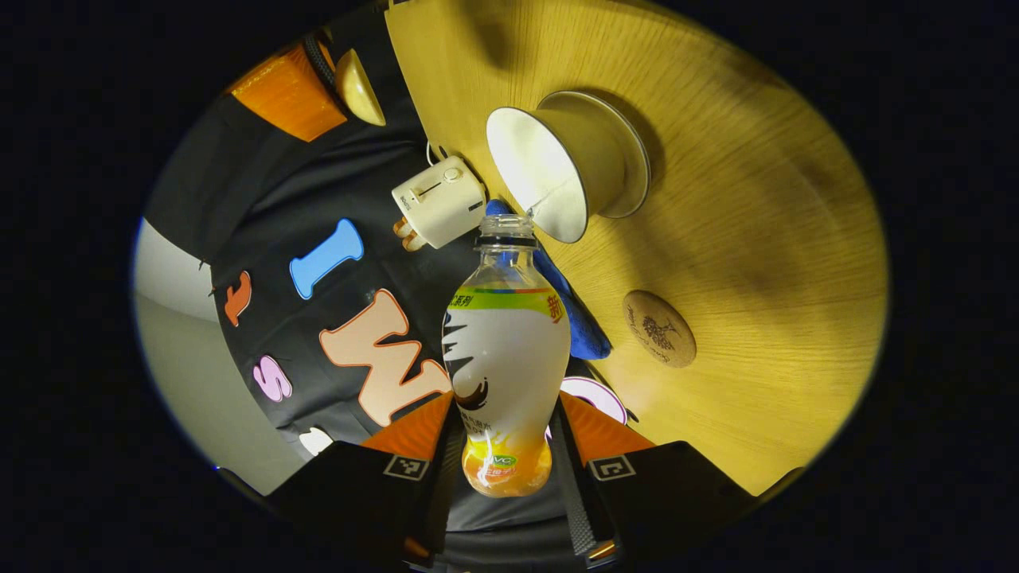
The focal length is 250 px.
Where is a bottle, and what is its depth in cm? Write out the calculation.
Position in the image: (507, 323)
Opposite edges: (443, 356), (568, 356)
Size in pixels = 568 - 443 = 125 px
True size ≈ 5.1 cm
Depth = focal length × true size / size in pixels = 250 × 5.1 / 125 = 10.2 cm
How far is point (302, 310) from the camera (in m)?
0.630
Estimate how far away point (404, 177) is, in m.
0.705
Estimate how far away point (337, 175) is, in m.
0.645
